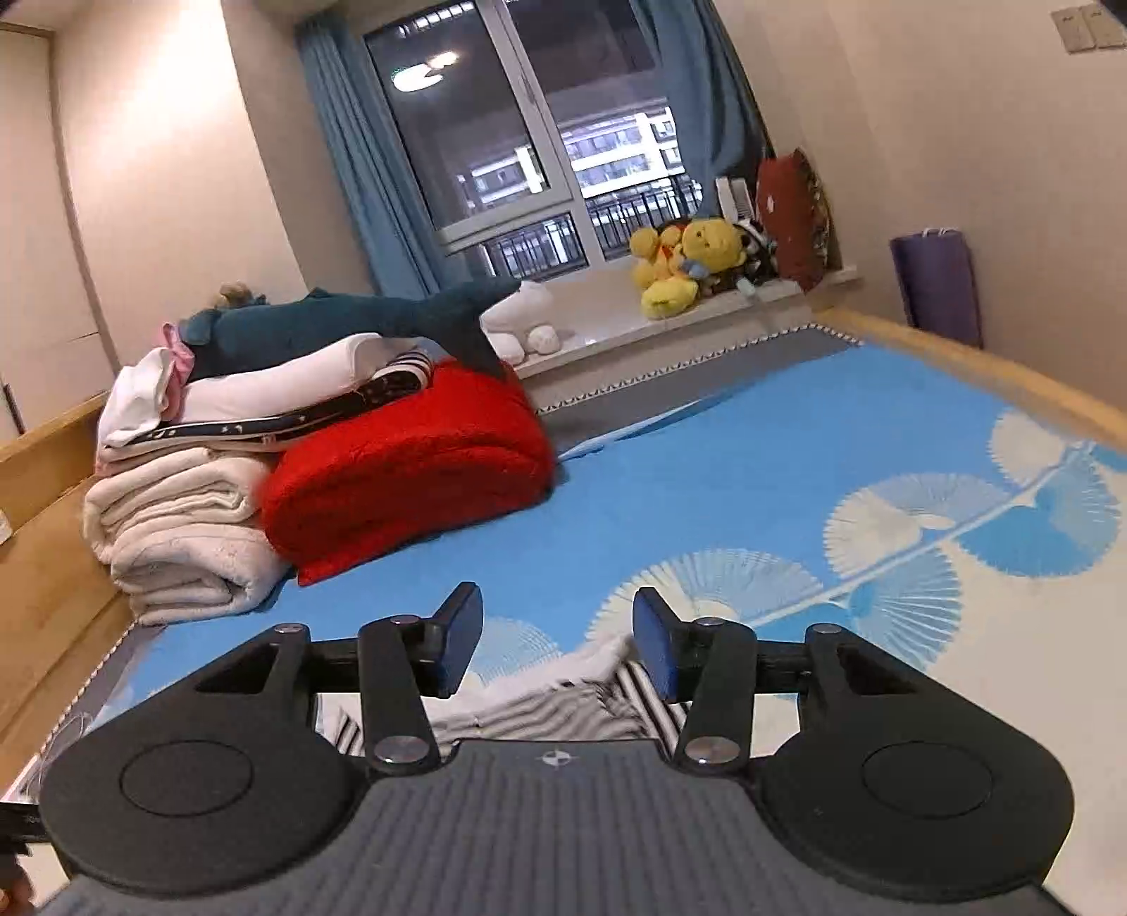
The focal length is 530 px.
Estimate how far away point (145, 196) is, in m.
1.091
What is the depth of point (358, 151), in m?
1.615
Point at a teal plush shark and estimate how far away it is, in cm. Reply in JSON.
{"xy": [338, 321], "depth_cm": 100.6}
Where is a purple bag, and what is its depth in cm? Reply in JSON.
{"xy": [937, 281], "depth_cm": 97.0}
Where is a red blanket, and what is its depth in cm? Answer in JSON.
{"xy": [408, 464], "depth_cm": 88.3}
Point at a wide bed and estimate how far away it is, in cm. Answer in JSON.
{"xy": [740, 451], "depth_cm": 85.9}
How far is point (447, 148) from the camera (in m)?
1.866
